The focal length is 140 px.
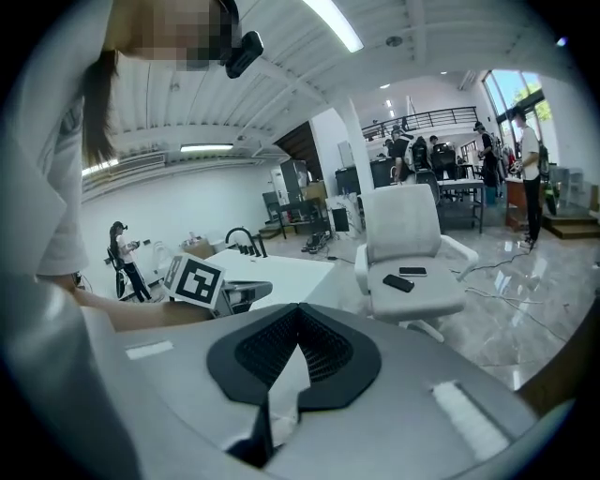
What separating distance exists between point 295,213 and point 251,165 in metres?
2.546

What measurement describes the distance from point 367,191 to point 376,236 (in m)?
1.864

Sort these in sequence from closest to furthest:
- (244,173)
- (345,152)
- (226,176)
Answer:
(345,152) → (226,176) → (244,173)

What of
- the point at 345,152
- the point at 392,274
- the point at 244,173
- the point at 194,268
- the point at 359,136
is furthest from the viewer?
the point at 244,173

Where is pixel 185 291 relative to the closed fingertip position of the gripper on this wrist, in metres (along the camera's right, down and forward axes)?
(-0.139, 0.019, 0.036)

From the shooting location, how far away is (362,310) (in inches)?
39.49

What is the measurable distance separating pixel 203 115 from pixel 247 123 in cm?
97.2

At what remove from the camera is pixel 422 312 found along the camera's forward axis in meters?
0.437

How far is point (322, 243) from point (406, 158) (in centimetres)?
176.4

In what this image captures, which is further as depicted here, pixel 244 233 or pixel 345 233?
pixel 244 233

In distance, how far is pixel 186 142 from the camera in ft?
7.320

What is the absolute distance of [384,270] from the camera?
73.6 centimetres

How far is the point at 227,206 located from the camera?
386.9cm

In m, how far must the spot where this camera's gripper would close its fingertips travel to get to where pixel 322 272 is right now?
0.617

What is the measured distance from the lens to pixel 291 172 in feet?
11.490

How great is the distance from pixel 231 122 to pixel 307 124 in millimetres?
1729

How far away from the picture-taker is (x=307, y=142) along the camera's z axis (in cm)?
355.5

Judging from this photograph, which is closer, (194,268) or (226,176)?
(194,268)

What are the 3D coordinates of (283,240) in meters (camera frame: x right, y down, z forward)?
(-0.439, 0.153, 3.495)

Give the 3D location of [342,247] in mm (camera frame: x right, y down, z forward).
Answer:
(662, 219, 2207)

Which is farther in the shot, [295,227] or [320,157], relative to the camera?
[295,227]

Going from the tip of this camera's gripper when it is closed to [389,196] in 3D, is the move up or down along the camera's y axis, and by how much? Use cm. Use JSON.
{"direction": "up", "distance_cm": 28.6}

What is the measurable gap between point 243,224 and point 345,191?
3.205m

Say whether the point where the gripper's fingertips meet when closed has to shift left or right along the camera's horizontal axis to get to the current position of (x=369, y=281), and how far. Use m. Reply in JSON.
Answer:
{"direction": "right", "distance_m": 0.379}

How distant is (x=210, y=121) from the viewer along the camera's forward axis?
1975 millimetres

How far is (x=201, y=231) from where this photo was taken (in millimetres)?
3326

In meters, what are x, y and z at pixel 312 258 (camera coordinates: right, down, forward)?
(0.174, 0.366, 2.133)
